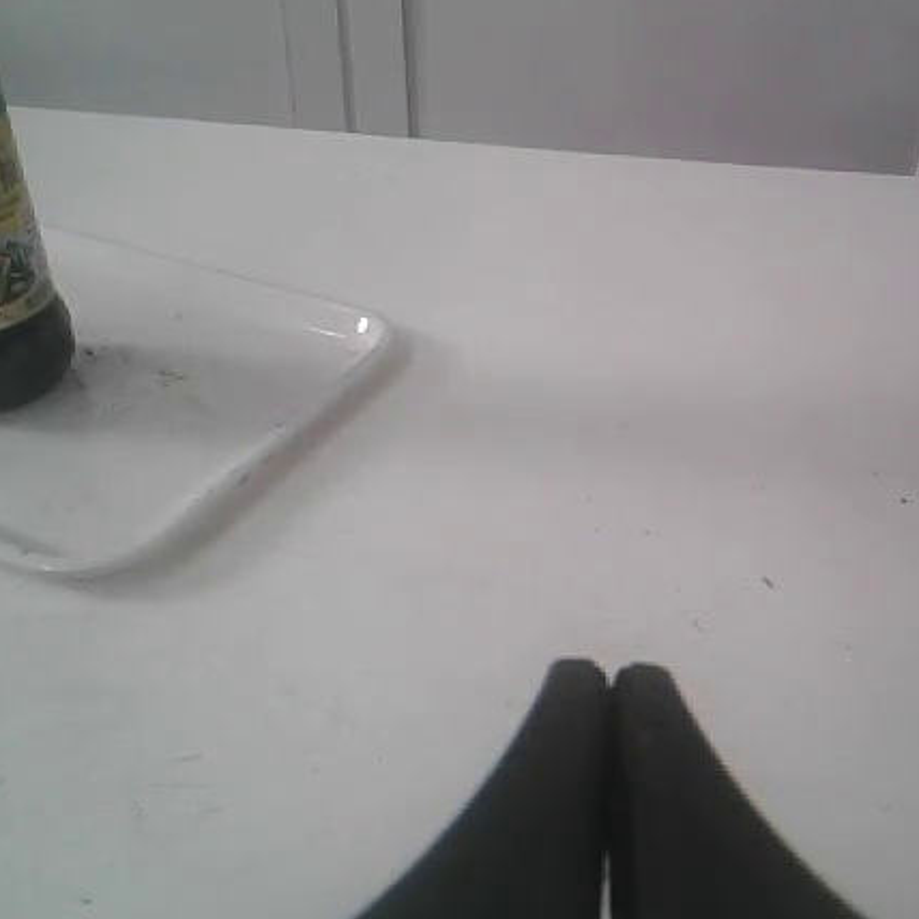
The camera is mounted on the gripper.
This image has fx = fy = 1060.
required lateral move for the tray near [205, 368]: Left.
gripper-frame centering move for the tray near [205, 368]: 166 millimeters to the left, 47 millimeters down.
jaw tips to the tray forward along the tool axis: 335 millimeters.
